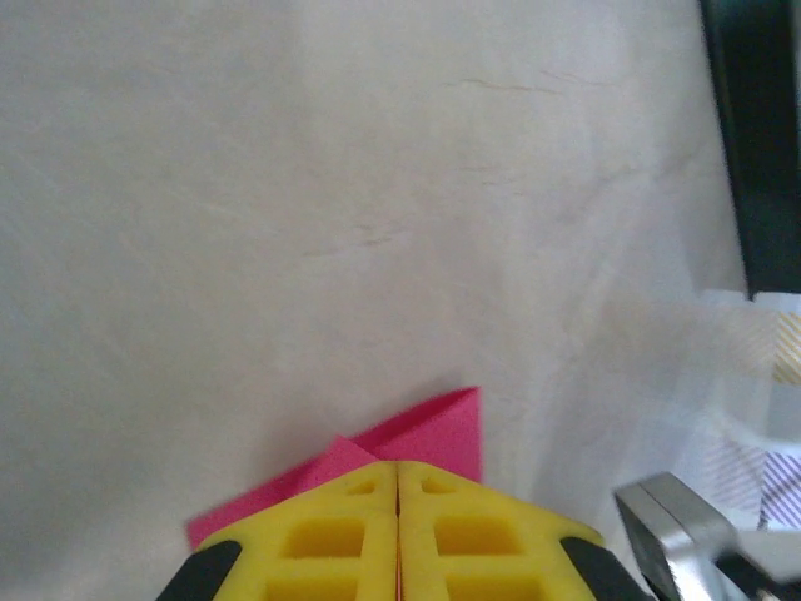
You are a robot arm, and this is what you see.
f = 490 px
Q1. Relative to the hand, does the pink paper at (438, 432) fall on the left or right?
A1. right

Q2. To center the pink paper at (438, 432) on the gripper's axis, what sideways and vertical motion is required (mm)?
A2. 13 to the right; 29 down

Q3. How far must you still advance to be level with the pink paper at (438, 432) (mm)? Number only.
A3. 49

